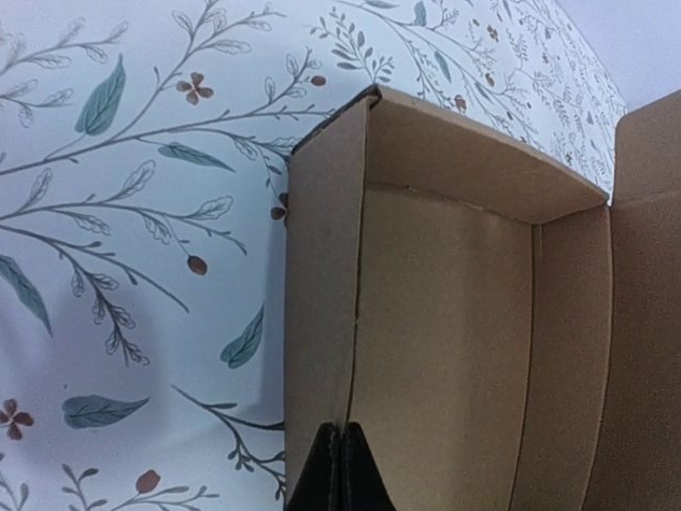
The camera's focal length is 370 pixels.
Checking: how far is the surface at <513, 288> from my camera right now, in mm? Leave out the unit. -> 205
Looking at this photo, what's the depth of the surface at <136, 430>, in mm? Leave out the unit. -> 106
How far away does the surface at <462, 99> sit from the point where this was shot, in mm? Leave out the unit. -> 213
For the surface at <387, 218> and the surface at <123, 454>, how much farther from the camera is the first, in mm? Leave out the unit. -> 58
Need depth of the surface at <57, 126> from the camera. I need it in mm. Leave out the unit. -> 97
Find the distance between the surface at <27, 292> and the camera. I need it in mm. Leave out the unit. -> 90
